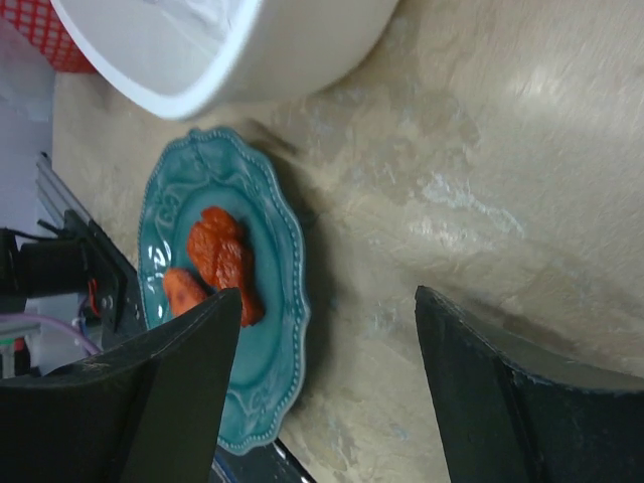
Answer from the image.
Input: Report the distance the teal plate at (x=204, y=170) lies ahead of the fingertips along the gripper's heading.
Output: 121mm
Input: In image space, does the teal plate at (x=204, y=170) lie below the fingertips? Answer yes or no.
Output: No
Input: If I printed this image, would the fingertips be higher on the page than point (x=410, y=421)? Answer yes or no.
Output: Yes
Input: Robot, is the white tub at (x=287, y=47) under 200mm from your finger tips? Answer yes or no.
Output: Yes
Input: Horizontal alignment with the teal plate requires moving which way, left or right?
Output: Left
